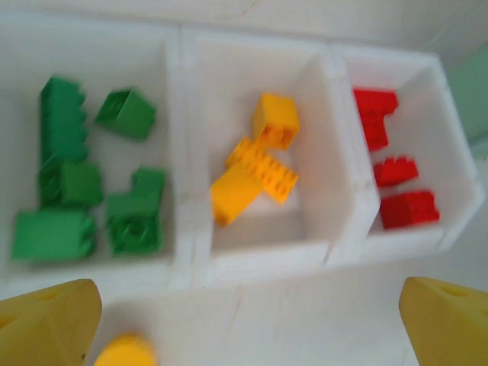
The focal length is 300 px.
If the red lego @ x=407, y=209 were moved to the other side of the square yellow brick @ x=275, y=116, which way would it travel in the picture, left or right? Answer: Left
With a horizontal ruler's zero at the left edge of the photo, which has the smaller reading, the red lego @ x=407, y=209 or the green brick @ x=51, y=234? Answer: The green brick
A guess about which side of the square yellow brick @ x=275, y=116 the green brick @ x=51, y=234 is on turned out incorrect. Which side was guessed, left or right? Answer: Right
